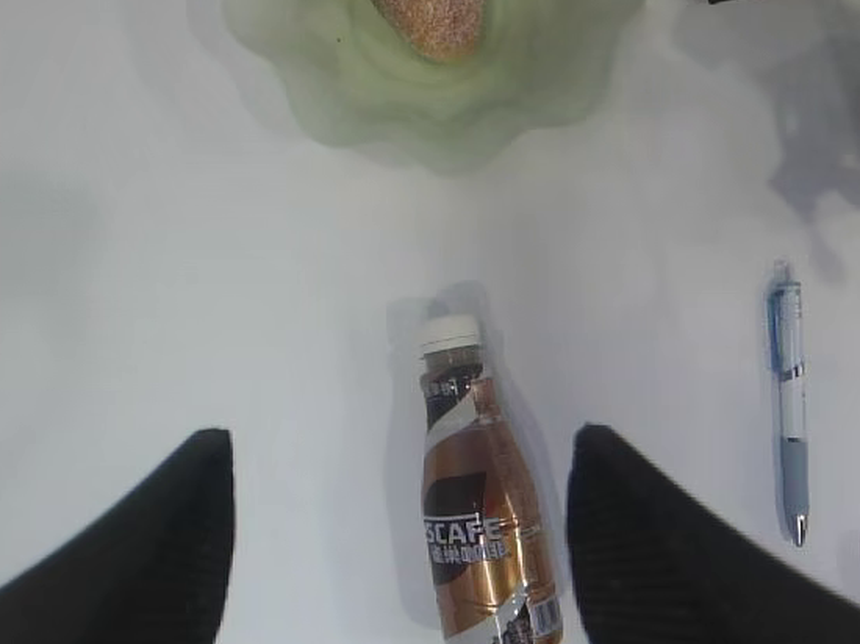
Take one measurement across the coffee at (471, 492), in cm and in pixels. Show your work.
True size: about 5.6 cm
Edges: (422, 500), (534, 482)
Apparent size = sqrt((534 - 422)^2 + (500 - 482)^2) = 113 px
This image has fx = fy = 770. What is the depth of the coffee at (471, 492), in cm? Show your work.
Distance = focal length * true size / apparent size = 770 * 5.6 / 113 = 38.2 cm
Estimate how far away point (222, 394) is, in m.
0.423
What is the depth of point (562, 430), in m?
0.420
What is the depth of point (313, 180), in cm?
43.9
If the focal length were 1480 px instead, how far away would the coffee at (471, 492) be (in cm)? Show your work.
Distance = focal length * true size / apparent size = 1480 * 5.6 / 113 = 73.3 cm
